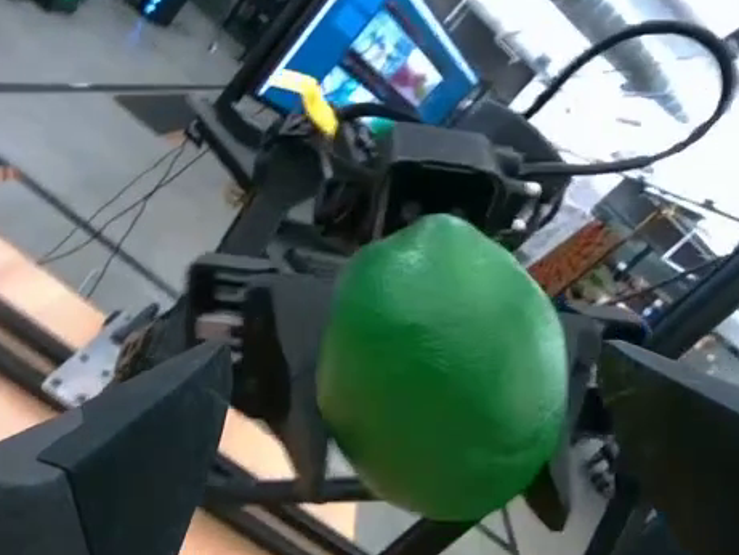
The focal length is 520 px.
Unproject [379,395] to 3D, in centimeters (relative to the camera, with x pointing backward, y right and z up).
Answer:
(-12.4, 0.2, -2.8)

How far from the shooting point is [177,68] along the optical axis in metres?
4.84

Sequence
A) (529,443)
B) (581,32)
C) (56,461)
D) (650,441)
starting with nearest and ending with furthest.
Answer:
(56,461)
(650,441)
(529,443)
(581,32)

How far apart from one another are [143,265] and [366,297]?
8.010 ft

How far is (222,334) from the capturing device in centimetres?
20.8

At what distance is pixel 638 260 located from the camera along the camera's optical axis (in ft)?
14.87

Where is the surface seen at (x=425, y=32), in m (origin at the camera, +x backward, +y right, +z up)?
(-1.313, 0.141, 0.619)

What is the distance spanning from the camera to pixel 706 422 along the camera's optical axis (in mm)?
76

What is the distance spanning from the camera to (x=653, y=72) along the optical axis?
3.88 m

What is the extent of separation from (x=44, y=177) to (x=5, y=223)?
0.46 metres

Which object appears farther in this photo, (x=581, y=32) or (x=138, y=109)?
(x=581, y=32)

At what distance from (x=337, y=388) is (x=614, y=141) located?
15.219ft

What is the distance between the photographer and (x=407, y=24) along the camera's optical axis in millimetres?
1257

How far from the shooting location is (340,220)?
0.34 metres

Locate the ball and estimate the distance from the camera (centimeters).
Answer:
(448, 388), 11.9 centimeters

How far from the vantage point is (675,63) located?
3.75 meters

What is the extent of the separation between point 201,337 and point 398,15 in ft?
3.96

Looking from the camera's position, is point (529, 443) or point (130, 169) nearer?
point (529, 443)
